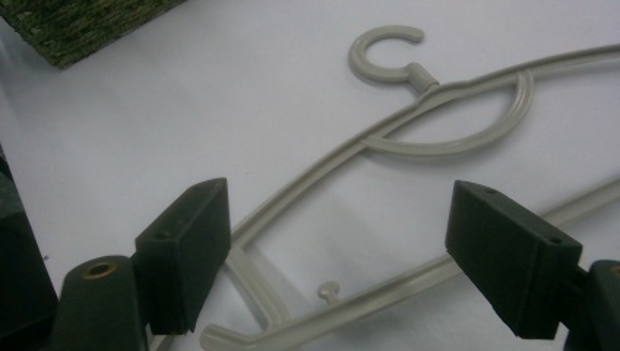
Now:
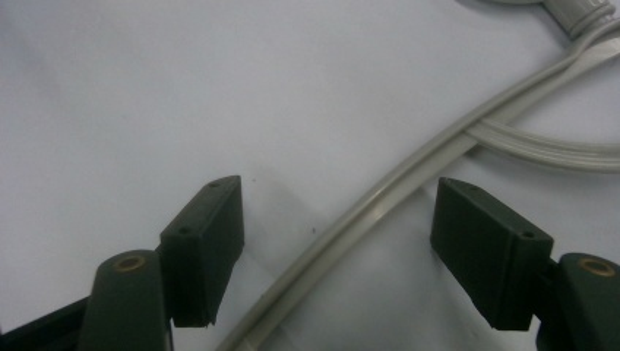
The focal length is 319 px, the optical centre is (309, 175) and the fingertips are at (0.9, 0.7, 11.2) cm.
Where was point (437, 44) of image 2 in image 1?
[349, 101]
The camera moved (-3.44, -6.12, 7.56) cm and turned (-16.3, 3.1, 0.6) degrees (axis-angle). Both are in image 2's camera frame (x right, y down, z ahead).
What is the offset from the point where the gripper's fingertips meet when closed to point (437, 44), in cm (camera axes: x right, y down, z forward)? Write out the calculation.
Match in image 1: (349, 101)
Lens distortion: small
Corrected for the turn = (349, 101) rotated by (16.3, -3.1, -0.6) degrees = (334, -4)
Disparity in x = 334 - 437 = -103 px
Pixels from centre = 334 - 309 = 25 px
Depth = (focal length * move right - pixels from centre * move ahead) / disparity = (319 * (-3.44) - 25 * 7.56) / (-103) = (-1097.36 - 189) / (-103) = -1286.36 / (-103) = 12.5 cm
Right of the camera = (x - centre x) * depth / focal length = (437 - 309) * 12.5 / 319 = 5.0 cm
Down from the camera = (y - centre y) * depth / focal length = (44 - 175) * 12.5 / 319 = -5.1 cm
From the fingertips = (right, down, depth) - fingertips = (5.0, -5.1, 12.5) - (0.9, 0.7, 11.2) = (4.1, -5.8, 1.3) cm
Would the fingertips close on that exact spot? no
